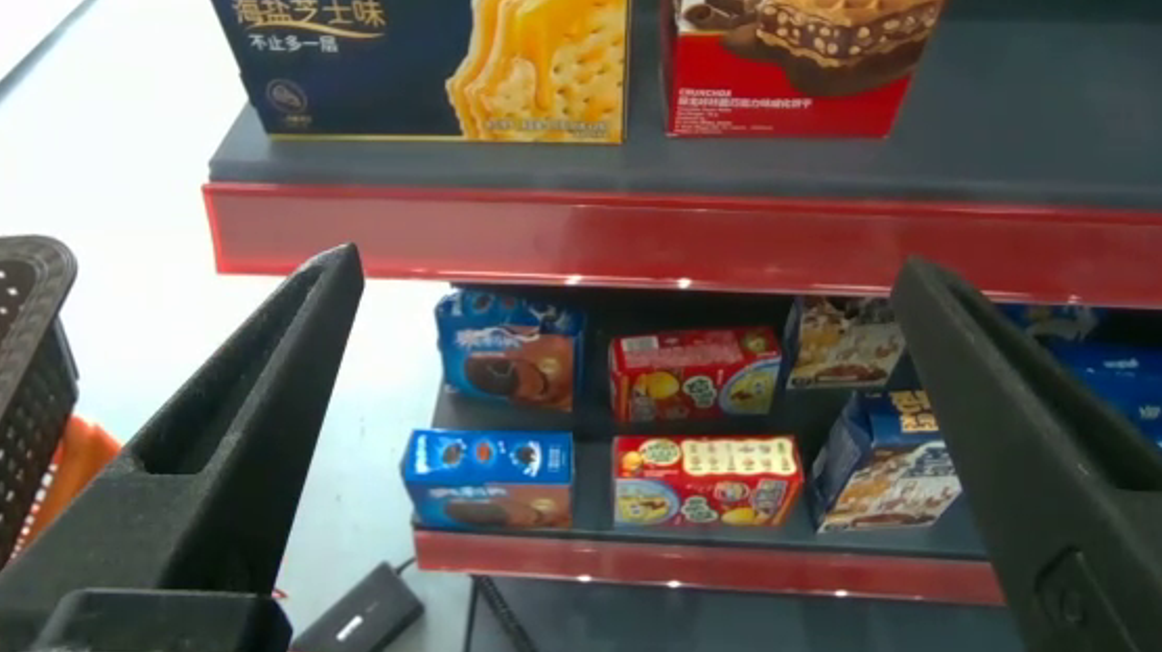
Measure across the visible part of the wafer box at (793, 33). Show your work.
Actual size: about 9.6 cm
Edge pixels: (665, 33), (931, 33)
Size in the image = 931 - 665 = 266 px
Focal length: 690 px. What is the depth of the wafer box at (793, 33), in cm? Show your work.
Depth = focal length * actual size / size in the image = 690 * 9.6 / 266 = 24.9 cm
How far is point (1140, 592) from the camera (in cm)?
7.0
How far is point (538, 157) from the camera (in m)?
0.27
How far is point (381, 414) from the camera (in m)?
1.23
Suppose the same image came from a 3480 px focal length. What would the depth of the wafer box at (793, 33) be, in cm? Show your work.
Depth = focal length * actual size / size in the image = 3480 * 9.6 / 266 = 125.6 cm
